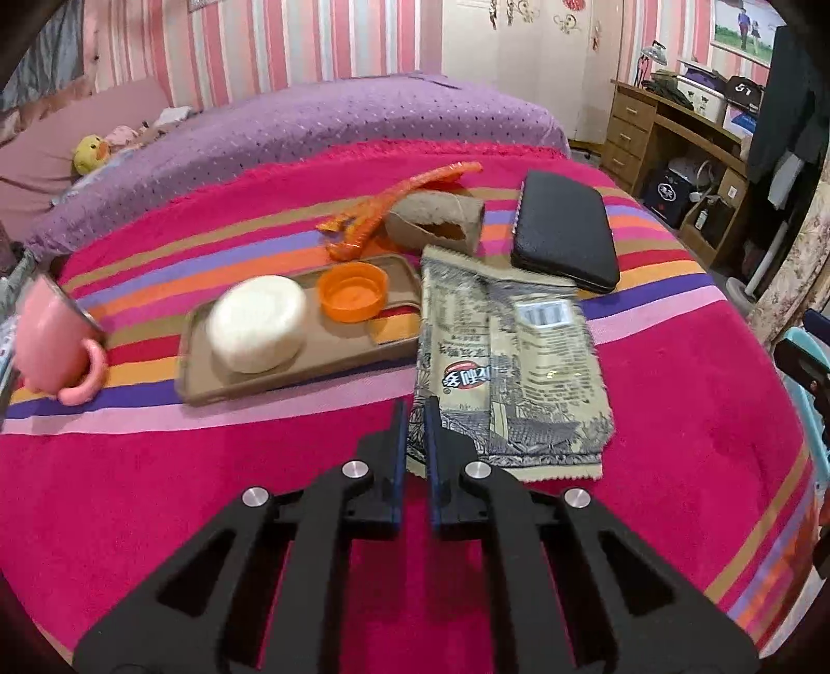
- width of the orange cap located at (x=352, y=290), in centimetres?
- roughly 4.0 centimetres
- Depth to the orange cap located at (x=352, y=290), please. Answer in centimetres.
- 17.9 centimetres.
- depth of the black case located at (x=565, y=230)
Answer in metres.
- 0.209 metres.
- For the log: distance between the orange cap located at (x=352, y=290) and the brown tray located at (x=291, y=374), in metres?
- About 0.060 metres apart.
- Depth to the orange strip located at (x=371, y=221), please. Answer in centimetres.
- Roughly 18.8 centimetres.
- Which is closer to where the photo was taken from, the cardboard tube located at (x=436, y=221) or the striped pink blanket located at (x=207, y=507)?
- the striped pink blanket
